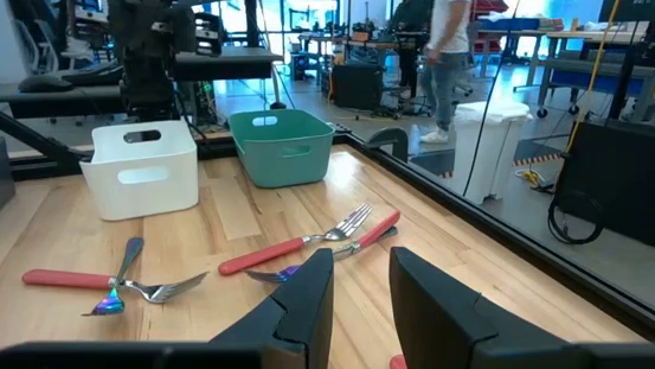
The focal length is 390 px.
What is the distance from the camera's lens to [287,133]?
0.74 meters

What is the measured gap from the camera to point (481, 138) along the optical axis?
7.454ft

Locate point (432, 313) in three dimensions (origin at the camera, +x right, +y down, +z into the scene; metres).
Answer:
(0.020, 0.024, 0.071)

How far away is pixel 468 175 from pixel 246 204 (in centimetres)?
212.8

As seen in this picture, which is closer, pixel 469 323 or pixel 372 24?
pixel 469 323

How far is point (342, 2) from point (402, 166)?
15.227 feet

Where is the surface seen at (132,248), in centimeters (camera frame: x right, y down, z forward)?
(-21.5, 7.0, 41.9)

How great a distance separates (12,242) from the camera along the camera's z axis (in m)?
0.44

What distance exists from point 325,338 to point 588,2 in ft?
18.02

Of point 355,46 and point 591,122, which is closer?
point 591,122

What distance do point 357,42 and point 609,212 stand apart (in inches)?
130.96

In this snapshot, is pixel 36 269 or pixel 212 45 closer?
pixel 36 269

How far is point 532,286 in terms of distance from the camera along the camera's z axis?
373 millimetres

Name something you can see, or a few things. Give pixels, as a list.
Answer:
- person (438, 45)

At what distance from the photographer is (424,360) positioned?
0.08 meters

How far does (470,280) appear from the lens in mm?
381

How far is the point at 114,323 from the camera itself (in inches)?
12.69

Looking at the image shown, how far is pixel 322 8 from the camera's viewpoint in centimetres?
476.3
